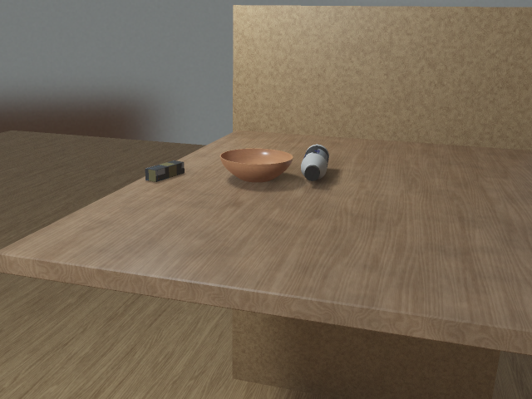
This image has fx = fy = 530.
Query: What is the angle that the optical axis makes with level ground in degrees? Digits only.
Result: 17
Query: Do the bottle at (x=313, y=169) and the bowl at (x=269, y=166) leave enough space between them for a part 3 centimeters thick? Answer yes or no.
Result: no
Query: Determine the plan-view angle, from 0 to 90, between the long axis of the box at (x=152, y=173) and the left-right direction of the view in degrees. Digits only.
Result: 59
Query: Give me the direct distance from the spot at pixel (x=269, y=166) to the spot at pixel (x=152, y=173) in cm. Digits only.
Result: 24
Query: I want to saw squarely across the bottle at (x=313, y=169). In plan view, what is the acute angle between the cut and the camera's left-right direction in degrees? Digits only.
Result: 8
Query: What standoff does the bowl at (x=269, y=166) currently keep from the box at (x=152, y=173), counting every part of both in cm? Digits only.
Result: 8
